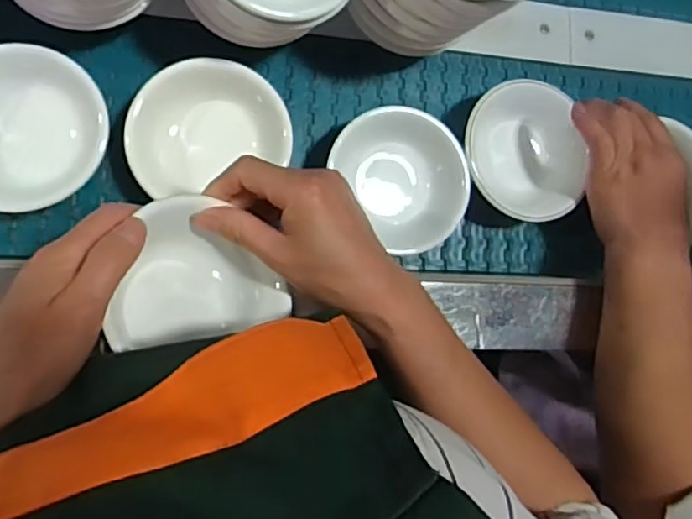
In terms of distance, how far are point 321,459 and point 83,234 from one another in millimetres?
173

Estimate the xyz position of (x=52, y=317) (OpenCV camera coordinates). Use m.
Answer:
(-0.134, 0.025, 0.277)

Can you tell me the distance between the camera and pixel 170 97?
420 mm

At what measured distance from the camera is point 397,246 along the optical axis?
486 millimetres

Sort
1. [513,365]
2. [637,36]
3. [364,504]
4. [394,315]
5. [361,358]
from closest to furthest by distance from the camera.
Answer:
[364,504], [361,358], [394,315], [637,36], [513,365]

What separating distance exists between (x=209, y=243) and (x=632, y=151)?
0.325m

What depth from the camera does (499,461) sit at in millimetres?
378

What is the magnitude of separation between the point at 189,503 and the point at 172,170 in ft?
0.902

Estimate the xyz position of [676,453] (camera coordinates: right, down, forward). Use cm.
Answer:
(20.8, 11.8, 41.2)

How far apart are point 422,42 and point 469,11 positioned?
0.051 meters

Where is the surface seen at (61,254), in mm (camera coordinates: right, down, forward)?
(-142, -4, 299)

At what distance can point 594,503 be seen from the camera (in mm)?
385

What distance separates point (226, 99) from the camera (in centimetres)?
43.3

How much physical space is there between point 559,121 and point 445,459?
358 millimetres

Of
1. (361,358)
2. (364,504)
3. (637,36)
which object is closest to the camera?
(364,504)

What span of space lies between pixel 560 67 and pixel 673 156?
0.134 meters

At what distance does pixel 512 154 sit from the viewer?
1.695 ft

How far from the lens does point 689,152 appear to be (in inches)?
20.40

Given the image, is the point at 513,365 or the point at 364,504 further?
the point at 513,365

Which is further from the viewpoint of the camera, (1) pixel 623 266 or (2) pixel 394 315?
(1) pixel 623 266

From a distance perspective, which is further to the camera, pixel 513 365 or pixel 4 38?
pixel 513 365

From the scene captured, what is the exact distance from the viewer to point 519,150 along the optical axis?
0.519m

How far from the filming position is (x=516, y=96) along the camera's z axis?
493 millimetres
